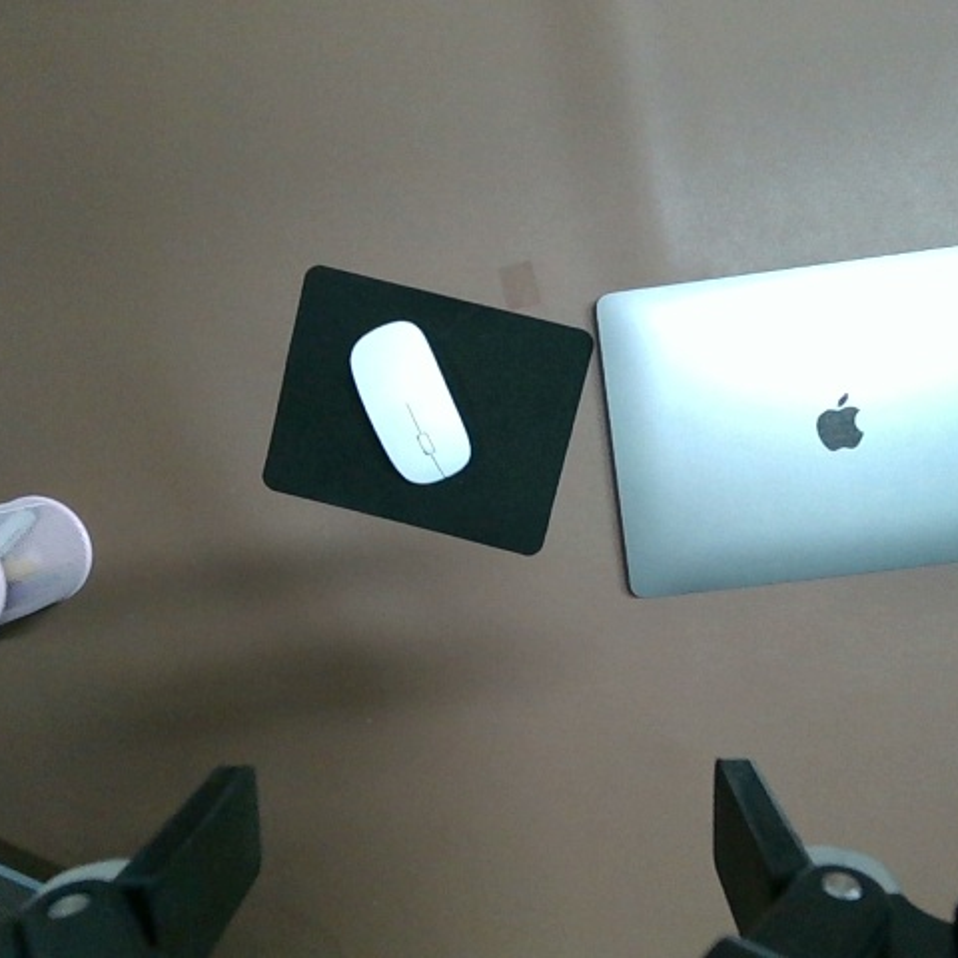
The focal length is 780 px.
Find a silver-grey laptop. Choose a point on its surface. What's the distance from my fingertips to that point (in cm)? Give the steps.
Where the fingertips would meet: at (490, 779), depth: about 16.4 cm
Silver-grey laptop: at (841, 418), depth: about 52.0 cm
Ahead = object depth - fingertip depth = 52.0 - 16.4 = 35.6 cm
Right of the fingertips: about 21.4 cm
Down from the fingertips: about -10.9 cm
Total distance = sqrt(ahead^2 + right^2 + down^2) = sqrt(35.6^2 + 21.4^2 + (-10.9)^2) = 42.9 cm
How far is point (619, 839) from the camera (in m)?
0.570
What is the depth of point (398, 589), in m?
0.558
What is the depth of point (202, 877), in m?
0.125
